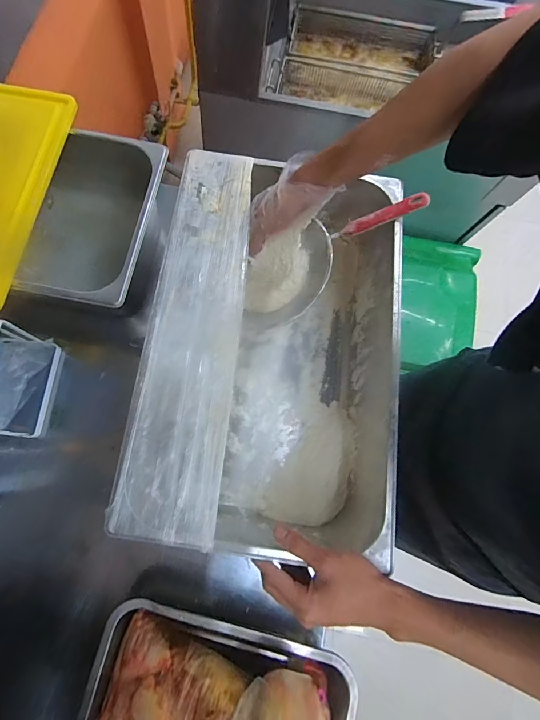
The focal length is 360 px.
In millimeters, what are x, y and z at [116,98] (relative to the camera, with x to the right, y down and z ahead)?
(-595, -1009, 1292)

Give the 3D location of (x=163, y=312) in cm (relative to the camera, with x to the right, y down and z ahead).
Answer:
(-14.0, -6.1, 45.1)

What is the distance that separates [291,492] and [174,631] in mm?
233

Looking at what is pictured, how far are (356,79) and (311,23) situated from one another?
23.5 centimetres

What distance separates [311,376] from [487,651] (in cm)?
36.8

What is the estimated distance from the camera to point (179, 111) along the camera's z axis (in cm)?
154.4

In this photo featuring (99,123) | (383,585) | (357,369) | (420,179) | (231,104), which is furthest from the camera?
(99,123)

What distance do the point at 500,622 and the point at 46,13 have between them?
71.98 inches

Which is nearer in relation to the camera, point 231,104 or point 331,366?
point 331,366

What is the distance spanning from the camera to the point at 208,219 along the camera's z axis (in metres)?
0.489

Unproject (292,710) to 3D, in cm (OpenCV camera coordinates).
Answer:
(2.0, 36.0, 39.1)

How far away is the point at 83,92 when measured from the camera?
1248 mm

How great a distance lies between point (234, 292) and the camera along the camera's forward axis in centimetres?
46.3

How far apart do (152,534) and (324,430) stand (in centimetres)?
30.0

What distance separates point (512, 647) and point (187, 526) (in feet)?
1.087

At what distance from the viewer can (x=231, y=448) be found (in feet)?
1.863

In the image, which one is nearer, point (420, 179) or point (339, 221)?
point (339, 221)

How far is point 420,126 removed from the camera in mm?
395

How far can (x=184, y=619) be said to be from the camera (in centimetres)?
45.3

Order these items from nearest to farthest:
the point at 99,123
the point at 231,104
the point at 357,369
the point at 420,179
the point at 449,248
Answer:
the point at 357,369, the point at 231,104, the point at 420,179, the point at 449,248, the point at 99,123

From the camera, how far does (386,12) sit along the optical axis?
862 millimetres

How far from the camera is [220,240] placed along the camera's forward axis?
0.480 meters
